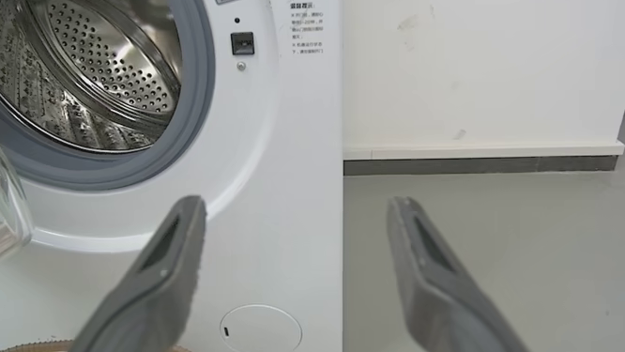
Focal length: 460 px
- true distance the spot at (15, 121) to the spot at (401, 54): 75.8 cm
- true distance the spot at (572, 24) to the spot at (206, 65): 85.0 cm
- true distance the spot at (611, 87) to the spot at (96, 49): 107.6 cm
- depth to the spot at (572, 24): 98.5 cm
